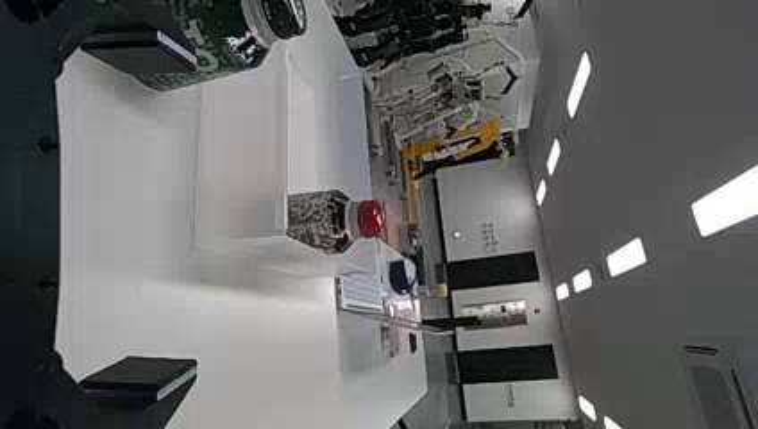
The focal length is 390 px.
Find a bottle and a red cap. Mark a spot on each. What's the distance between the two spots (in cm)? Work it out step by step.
Bottle: pixel (333, 220), depth: about 37.0 cm
Red cap: pixel (372, 213), depth: about 37.4 cm
Gap in the image plane: about 3.8 cm
Depth gap = 37.4 - 37.0 = 0.4 cm
Total distance = sqrt(gap in the image plane^2 + depth gap^2) = sqrt(3.8^2 + 0.4^2) = 3.8 cm
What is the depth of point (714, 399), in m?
3.10
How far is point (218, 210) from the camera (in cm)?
32.9
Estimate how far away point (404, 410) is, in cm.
134.8
